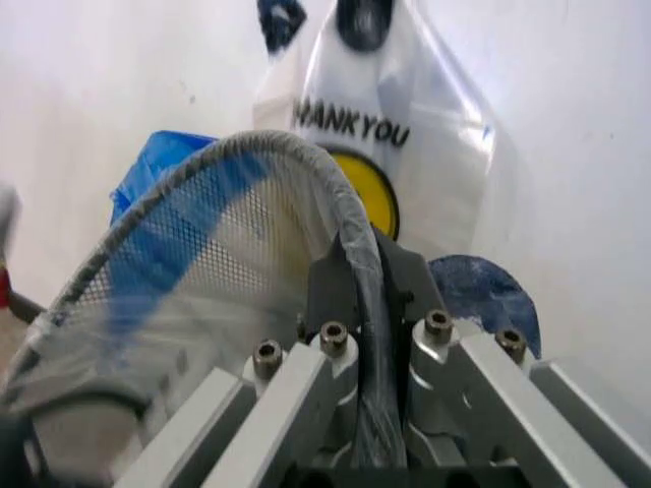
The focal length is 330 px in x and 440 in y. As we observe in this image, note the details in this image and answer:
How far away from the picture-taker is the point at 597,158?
1.013ft

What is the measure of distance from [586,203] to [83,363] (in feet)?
1.40

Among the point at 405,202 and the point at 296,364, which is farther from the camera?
the point at 405,202

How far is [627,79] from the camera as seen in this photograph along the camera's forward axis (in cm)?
28.8

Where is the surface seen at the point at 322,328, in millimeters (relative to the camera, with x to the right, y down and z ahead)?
(0, 15, 81)

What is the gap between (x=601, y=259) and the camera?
0.33 metres

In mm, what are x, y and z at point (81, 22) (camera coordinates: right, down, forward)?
(-355, -247, 486)

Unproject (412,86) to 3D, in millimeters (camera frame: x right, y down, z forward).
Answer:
(91, -120, 334)

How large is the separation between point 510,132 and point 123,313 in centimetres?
35.4

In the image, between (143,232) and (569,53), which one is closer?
(143,232)

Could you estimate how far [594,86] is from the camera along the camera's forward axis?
0.30 meters

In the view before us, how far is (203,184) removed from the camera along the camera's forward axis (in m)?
0.18

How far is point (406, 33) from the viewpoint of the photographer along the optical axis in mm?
328

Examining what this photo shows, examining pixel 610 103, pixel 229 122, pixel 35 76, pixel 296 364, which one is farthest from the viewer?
pixel 35 76

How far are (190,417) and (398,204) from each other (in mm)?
330

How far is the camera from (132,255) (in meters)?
0.20

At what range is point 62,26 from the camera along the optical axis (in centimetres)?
50.0

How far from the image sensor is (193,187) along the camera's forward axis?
0.18m

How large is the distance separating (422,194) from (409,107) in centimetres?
6.9

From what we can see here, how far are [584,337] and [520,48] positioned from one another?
9.32 inches

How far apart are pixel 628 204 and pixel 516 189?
3.73 inches

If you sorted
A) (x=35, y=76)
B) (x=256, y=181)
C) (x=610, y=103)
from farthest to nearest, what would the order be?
1. (x=35, y=76)
2. (x=610, y=103)
3. (x=256, y=181)

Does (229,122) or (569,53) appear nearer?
(569,53)
